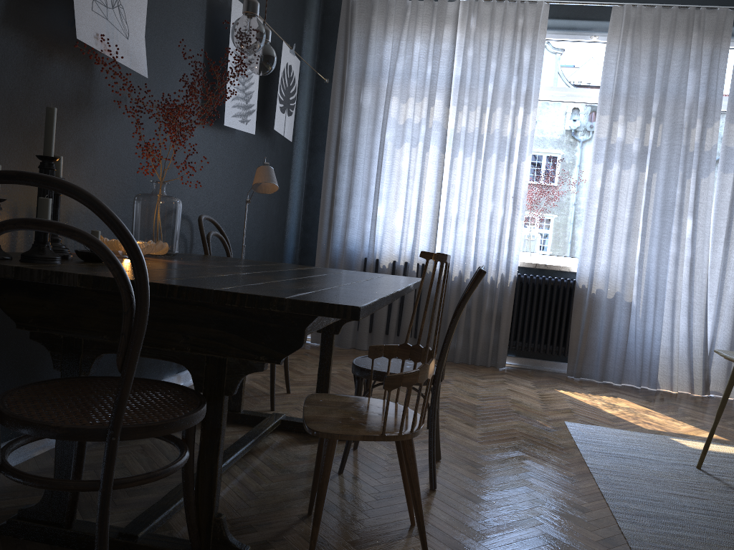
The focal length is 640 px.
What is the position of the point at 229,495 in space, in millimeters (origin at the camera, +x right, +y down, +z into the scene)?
(-447, 681, 2060)

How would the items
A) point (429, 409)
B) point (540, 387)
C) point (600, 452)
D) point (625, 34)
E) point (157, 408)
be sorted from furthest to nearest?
point (625, 34), point (540, 387), point (600, 452), point (429, 409), point (157, 408)

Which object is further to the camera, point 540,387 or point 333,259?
point 333,259

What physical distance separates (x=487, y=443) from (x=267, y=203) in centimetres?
236

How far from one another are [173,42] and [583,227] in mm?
3197

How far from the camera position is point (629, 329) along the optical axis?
15.5 ft

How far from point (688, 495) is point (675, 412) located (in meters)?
1.66

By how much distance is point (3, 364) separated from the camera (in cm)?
207

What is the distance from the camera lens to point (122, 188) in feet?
8.65

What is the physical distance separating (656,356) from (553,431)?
1.85 meters

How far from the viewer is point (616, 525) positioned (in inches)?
83.9

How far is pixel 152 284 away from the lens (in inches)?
54.5

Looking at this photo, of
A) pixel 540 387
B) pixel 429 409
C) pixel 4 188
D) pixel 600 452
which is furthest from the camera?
pixel 540 387

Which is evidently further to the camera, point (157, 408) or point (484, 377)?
point (484, 377)

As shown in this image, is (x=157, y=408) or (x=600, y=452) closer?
(x=157, y=408)

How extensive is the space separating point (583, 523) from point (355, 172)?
3.50m

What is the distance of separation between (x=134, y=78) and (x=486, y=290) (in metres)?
3.05

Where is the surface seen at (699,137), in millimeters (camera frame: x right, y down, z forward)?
(2411, -1073, 4602)

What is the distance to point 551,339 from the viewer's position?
16.5 feet

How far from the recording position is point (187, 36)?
3045 mm

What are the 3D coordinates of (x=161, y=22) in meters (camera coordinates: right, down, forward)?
(-0.90, -1.16, 2.80)

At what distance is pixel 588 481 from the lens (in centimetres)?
254

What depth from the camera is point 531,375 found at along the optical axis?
187 inches
